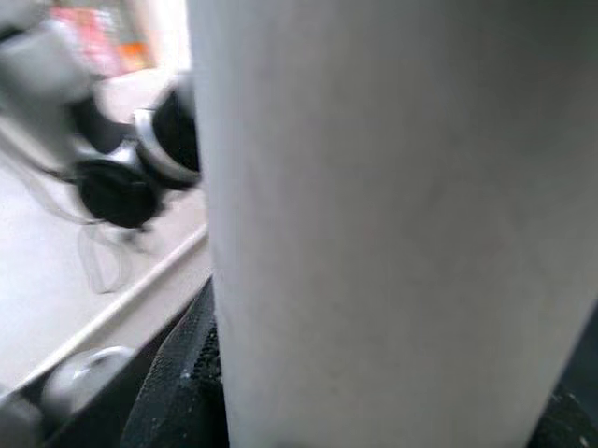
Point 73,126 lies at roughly 0.300 m from the camera.
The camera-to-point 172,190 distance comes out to 0.302 m.
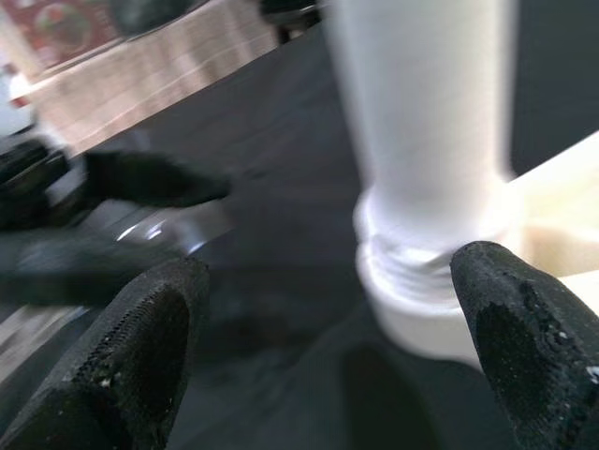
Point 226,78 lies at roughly 0.355 m from the camera.
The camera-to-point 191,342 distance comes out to 0.085 m.
